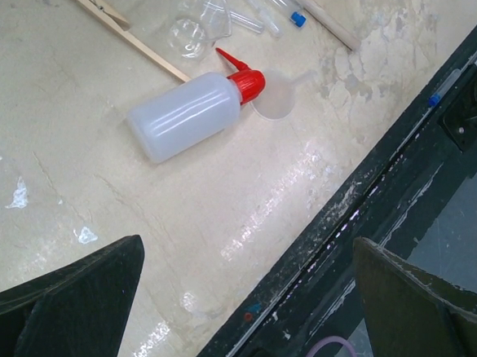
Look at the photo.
**Tool tip moves 9.2 cm along its heading. Still short of the bottle at [178, 118] afterwards?**
yes

**The bottle at [178, 118] right of the gripper?**
no

